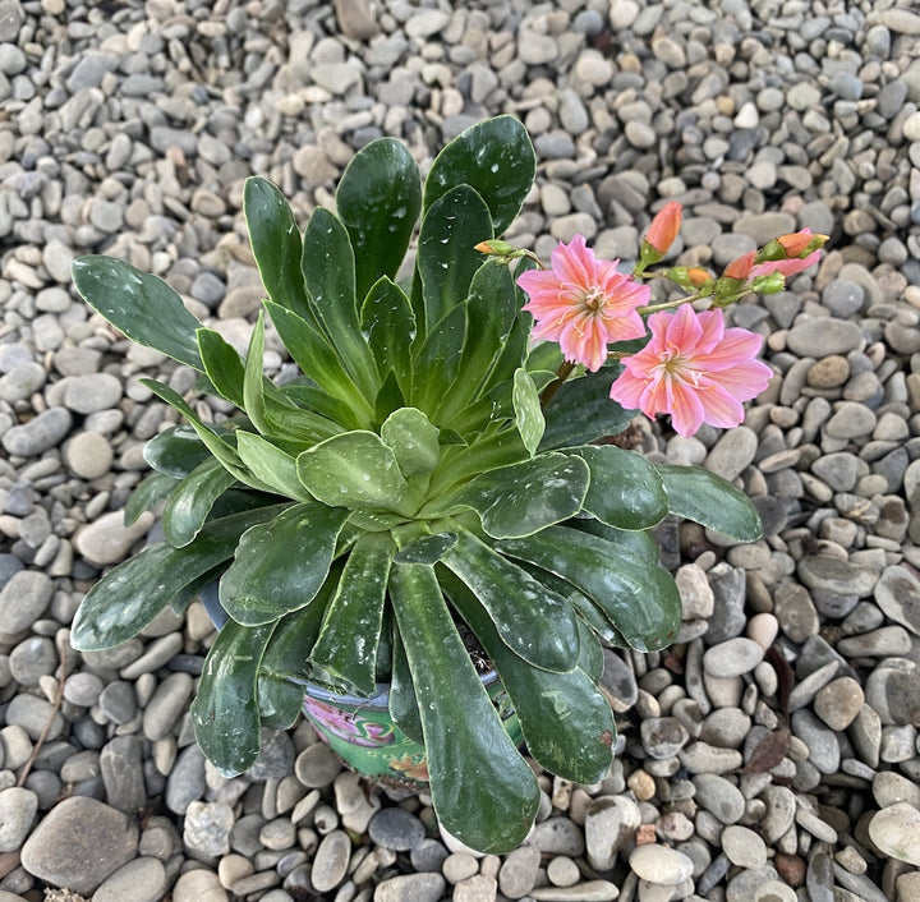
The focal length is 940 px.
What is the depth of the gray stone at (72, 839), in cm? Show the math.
Opposite edges: (41, 819), (126, 863)
Real span ≈ 3.3 cm
Span in the image = √((126 − 41)² + (863 − 819)²) = 96 px
Depth = focal length × real span ÷ span in the image = 940 × 3.3 ÷ 96 = 32.3 cm
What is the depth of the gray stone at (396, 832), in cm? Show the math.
Opposite edges: (367, 829), (425, 829)
Real span ≈ 2.0 cm
Span in the image = 425 − 367 = 58 px
Depth = focal length × real span ÷ span in the image = 940 × 2.0 ÷ 58 = 32.4 cm
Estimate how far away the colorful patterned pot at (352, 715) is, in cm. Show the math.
Opposite edges: (216, 629), (514, 710)
Real span ≈ 9.8 cm
Span in the image = √((514 − 216)² + (710 − 629)²) = 309 px
Depth = focal length × real span ÷ span in the image = 940 × 9.8 ÷ 309 = 29.8 cm
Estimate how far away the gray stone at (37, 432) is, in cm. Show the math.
Opposite edges: (5, 450), (72, 416)
Real span ≈ 3.4 cm
Span in the image = √((72 − 5)² + (450 − 416)²) = 75 px
Depth = focal length × real span ÷ span in the image = 940 × 3.4 ÷ 75 = 42.6 cm
